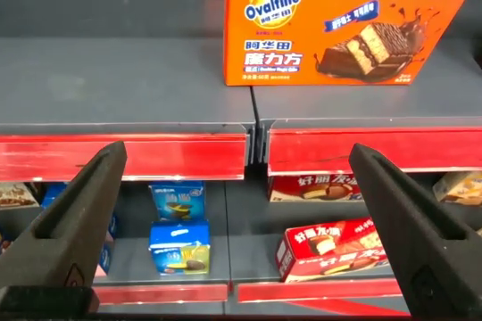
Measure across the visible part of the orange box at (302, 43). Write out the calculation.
Real size ≈ 17.6 cm
Edge pixels: (224, 43), (437, 43)
Size in pixels = 437 - 224 = 213 px
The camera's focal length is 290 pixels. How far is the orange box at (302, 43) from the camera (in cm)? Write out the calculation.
Depth = focal length × real size / size in pixels = 290 × 17.6 / 213 = 24.0 cm
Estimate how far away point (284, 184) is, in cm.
61.1
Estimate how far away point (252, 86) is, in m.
0.266
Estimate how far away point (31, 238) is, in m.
0.073
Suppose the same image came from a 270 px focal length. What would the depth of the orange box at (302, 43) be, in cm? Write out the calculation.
Depth = focal length × real size / size in pixels = 270 × 17.6 / 213 = 22.3 cm
